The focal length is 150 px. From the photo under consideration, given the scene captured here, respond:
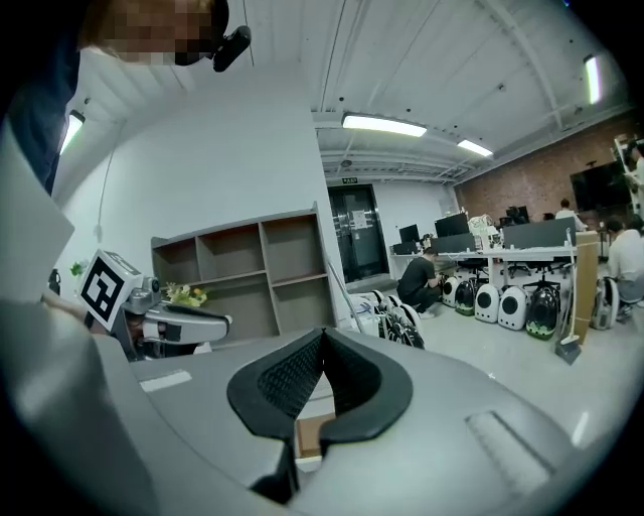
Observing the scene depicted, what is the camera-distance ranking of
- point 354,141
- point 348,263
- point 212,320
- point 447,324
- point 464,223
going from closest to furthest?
point 212,320, point 447,324, point 464,223, point 354,141, point 348,263

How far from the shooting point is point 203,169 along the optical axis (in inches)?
26.90

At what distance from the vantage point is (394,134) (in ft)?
6.884

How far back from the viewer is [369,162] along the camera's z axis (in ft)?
10.135

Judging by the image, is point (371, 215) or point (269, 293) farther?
point (371, 215)

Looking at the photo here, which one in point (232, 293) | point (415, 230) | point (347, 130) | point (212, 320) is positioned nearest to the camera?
point (212, 320)

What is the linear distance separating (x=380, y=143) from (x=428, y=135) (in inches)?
33.95

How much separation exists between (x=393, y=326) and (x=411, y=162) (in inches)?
133.17

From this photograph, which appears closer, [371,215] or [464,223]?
[464,223]

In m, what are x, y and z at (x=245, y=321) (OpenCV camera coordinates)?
(-0.415, 0.351, 0.697)

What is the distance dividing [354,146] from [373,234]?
2.106 meters

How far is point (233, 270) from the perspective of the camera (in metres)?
0.699

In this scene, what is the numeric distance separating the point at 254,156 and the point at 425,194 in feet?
15.946

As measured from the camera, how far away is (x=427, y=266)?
1.727 m

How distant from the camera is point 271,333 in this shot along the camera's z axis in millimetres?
712

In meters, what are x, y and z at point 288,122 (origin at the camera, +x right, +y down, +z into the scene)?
(-0.233, -0.838, 0.772)

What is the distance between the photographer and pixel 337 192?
3.665 meters

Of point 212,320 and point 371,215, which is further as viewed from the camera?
point 371,215

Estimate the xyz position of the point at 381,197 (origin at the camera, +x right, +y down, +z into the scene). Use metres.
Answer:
(1.517, -1.529, 3.772)

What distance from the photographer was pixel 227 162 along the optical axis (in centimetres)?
70.8

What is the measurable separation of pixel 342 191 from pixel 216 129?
10.803ft

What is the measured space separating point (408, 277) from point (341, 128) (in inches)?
94.04

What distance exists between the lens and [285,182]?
2.476ft
